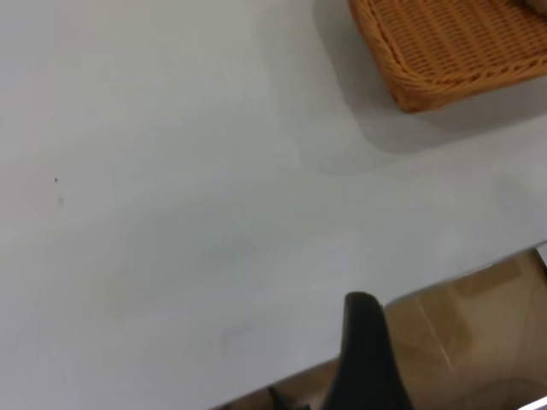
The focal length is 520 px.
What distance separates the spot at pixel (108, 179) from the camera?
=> Approx. 47.5cm
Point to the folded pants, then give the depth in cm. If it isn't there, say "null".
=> null
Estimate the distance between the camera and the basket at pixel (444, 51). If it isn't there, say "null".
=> Approx. 50.1cm
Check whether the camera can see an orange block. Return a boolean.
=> False
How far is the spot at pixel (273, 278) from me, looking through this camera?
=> Approx. 43.9cm
